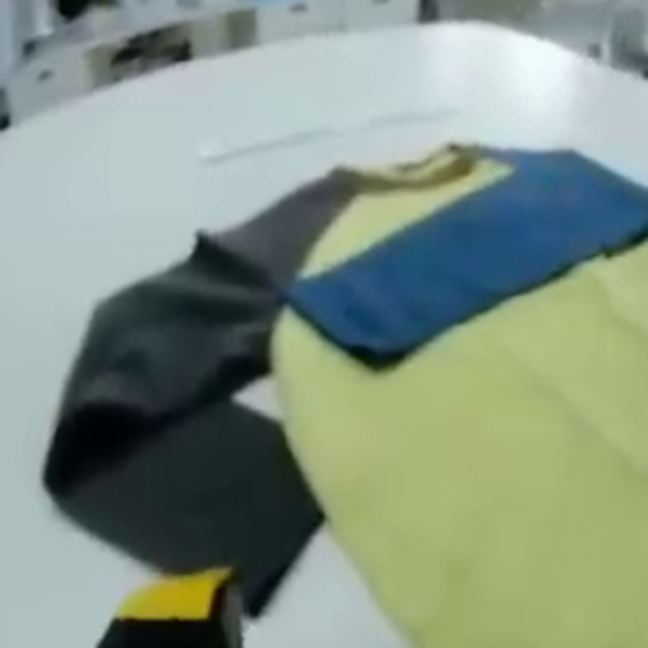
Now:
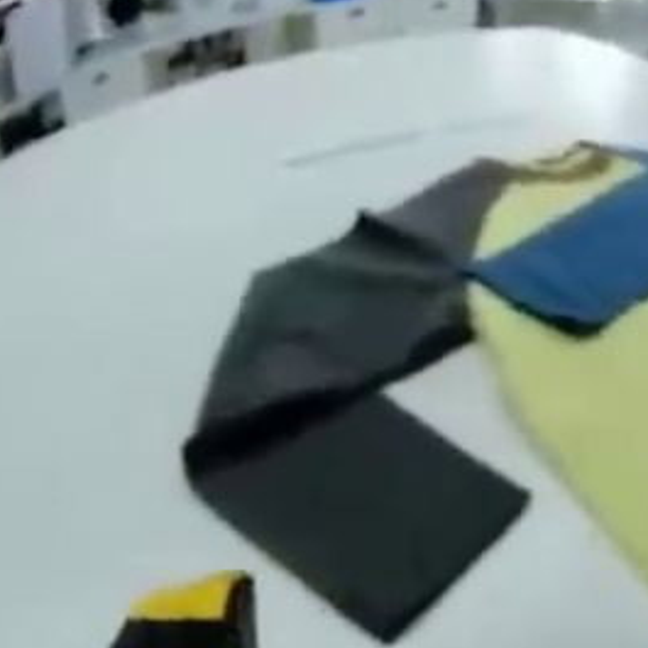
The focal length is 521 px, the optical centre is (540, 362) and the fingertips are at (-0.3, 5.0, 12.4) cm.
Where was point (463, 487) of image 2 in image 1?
[293, 495]
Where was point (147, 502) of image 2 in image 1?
[12, 517]
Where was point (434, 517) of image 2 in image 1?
[264, 523]
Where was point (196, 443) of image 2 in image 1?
[49, 462]
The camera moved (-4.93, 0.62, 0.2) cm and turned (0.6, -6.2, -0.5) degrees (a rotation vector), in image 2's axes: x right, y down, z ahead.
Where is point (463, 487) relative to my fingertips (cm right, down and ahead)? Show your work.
In image 1: (293, 495)
Lens distortion: too large to triangulate
Depth by eye ≈ 20.6 cm
Right of the camera ≈ -3.1 cm
Down from the camera ≈ 5.1 cm
Offset = (right, down, depth) − fingertips = (-3.1, 5.1, 20.6) − (-0.3, 5.0, 12.4) = (-2.8, 0.1, 8.2) cm
Between the fingers? no
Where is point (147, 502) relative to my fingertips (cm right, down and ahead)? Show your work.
In image 1: (12, 517)
Lens distortion: too large to triangulate
Depth by eye ≈ 17.7 cm
Right of the camera ≈ -17.5 cm
Down from the camera ≈ 6.3 cm
Offset = (right, down, depth) − fingertips = (-17.5, 6.3, 17.7) − (-0.3, 5.0, 12.4) = (-17.2, 1.3, 5.3) cm
Between the fingers? no
